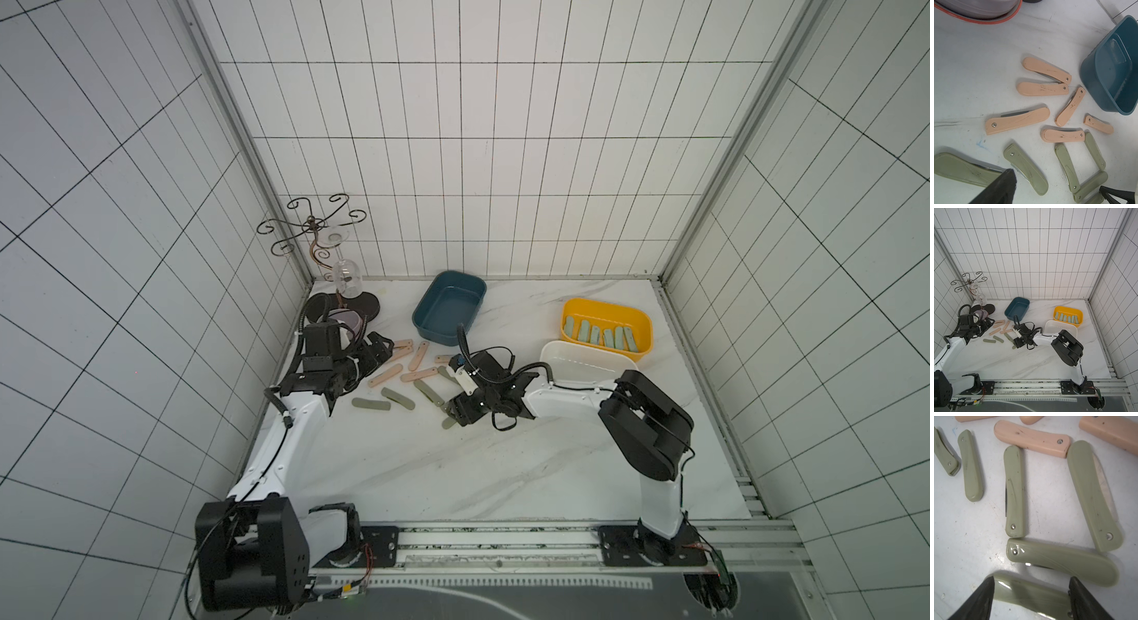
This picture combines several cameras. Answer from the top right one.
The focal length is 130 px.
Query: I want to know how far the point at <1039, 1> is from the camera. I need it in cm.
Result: 26.9 centimeters.
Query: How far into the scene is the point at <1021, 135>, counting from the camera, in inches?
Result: 9.3 inches.
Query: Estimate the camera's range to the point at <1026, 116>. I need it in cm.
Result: 23.3 centimeters.
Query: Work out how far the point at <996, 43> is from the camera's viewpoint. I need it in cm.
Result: 23.6 centimeters.
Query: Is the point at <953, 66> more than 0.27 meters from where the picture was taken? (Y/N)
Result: N.
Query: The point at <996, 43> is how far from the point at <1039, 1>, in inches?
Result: 4.9 inches.
